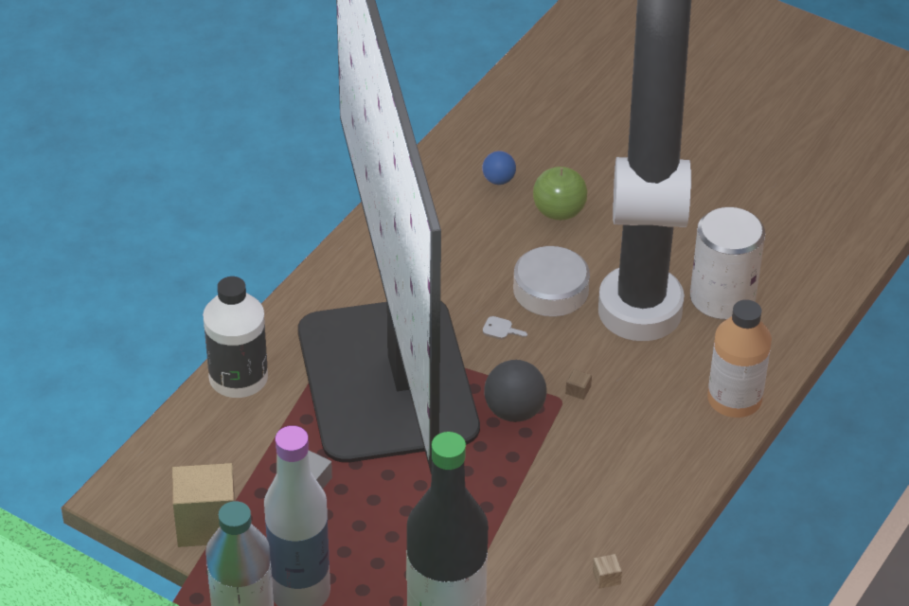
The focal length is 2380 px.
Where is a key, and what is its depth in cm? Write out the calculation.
Position in the image: (500, 329)
Endpoints: (485, 324), (527, 336)
Span in the image = sqrt((527 - 485)^2 + (336 - 324)^2) = 44 px
Real span ≈ 4.9 cm
Distance = focal length * real span / span in the image = 2380 * 4.9 / 44 = 265.0 cm
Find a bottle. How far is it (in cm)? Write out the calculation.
Position in the image: (447, 535)
Endpoints: (407, 518), (487, 518)
Span in the image = 487 - 407 = 80 px
Real span ≈ 7.3 cm
Distance = focal length * real span / span in the image = 2380 * 7.3 / 80 = 217.2 cm
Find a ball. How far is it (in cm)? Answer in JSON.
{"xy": [499, 168], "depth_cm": 278.0}
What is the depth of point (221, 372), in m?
2.544
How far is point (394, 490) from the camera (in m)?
2.478
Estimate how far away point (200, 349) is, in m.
3.801
